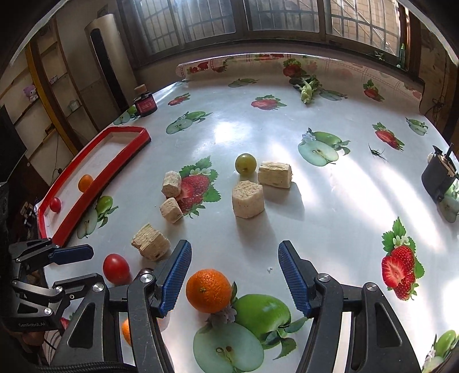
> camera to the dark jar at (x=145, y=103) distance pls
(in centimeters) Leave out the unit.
39.6
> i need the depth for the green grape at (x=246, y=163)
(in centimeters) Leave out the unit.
20.0
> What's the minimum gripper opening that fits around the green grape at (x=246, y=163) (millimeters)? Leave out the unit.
26
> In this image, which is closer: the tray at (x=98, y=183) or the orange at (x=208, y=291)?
orange
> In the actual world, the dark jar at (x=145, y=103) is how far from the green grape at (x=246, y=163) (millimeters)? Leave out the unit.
393
